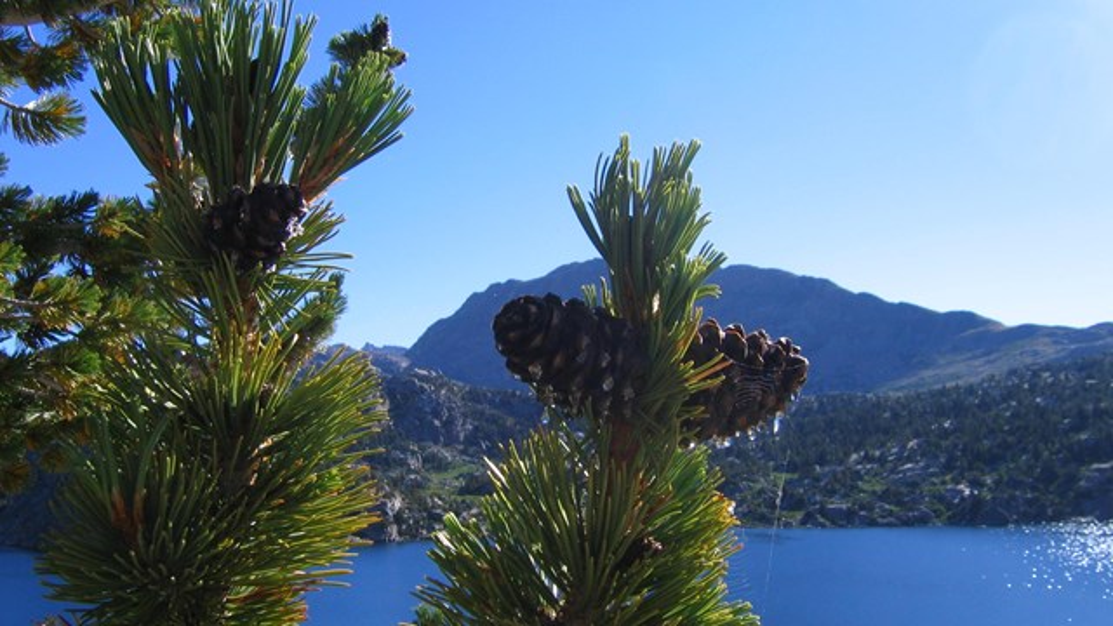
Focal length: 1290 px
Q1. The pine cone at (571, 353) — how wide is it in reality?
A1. 52mm

